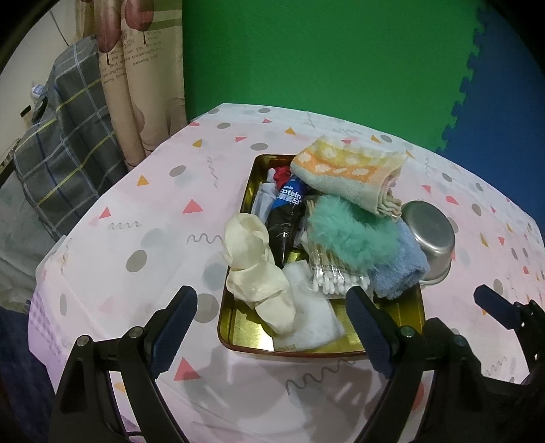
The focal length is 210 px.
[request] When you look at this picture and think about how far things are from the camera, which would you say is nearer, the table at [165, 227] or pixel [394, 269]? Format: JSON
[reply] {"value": "pixel [394, 269]"}
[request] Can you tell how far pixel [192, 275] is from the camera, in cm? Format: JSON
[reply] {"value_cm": 21.8}
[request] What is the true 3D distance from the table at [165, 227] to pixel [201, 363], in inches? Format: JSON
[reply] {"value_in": 7.0}
